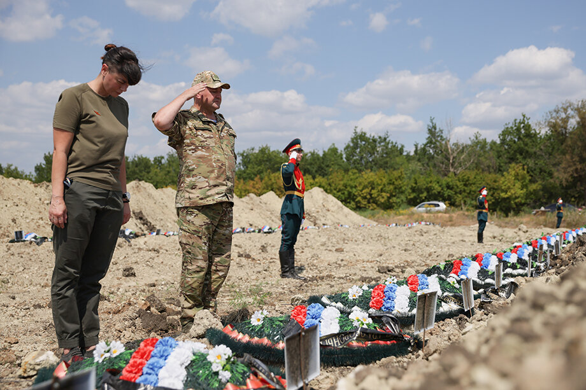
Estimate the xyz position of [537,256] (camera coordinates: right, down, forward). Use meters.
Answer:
(3.24, 0.81, 5.29)

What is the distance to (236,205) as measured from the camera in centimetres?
1753

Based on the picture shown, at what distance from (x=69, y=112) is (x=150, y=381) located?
1.67 meters

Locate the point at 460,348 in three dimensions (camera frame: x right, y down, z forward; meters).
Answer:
(0.46, 0.42, 1.10)

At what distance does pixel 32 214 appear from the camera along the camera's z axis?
10.8 meters

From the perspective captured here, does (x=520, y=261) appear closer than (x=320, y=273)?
Yes

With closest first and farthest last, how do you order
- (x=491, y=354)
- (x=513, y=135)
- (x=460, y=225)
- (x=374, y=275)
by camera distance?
(x=491, y=354) → (x=374, y=275) → (x=460, y=225) → (x=513, y=135)

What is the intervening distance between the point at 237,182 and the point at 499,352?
3121cm

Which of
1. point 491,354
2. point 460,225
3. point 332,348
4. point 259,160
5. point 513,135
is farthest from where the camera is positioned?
point 259,160

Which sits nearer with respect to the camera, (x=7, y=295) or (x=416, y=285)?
(x=416, y=285)

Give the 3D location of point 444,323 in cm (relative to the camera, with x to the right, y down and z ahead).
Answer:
(121, 103, 317)

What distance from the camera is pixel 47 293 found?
4.99 meters

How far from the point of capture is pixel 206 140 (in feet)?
10.5

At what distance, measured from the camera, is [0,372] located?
7.93 ft

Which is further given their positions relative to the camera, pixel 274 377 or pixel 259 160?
pixel 259 160

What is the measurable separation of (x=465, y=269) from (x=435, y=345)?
207 centimetres

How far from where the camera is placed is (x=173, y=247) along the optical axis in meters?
8.71

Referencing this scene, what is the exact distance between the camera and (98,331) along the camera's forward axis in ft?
8.83

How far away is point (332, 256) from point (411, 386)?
7.62 meters

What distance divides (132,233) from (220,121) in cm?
729

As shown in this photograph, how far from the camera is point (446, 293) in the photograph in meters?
3.55

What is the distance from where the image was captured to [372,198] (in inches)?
1164

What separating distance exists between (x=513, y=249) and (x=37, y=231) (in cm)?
1064
